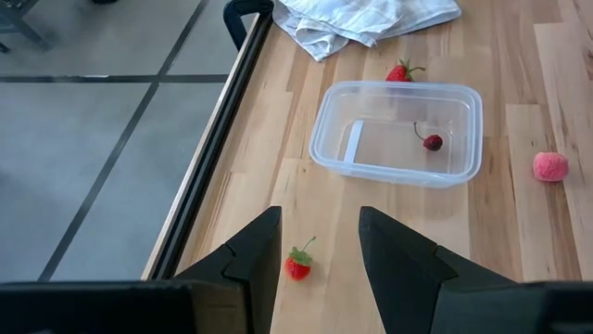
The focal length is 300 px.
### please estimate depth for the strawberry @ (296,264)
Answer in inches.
About 12.4 inches from the camera.

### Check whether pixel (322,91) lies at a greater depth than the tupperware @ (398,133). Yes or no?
Yes

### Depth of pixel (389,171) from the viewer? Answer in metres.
About 0.326 metres.

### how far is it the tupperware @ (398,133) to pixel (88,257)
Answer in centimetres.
Around 165.4 centimetres.

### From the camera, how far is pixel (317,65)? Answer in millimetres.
Looks like 473 millimetres.

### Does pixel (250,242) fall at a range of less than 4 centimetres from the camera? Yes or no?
No

